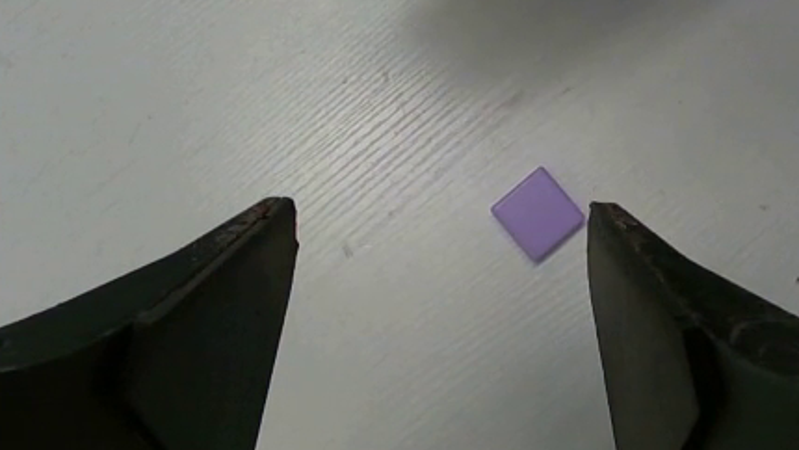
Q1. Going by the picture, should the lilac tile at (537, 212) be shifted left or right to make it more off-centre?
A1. right

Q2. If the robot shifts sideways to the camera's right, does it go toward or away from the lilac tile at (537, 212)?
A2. toward

